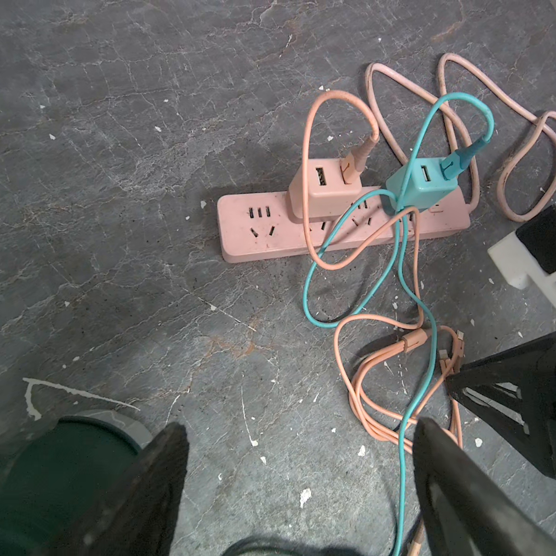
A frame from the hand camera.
Along the tool axis, the power strip at (255, 225) sits beyond the tool tip by 155 mm.
Centering the claw on the power strip at (255, 225) means moving it 32 mm left and 9 mm up.
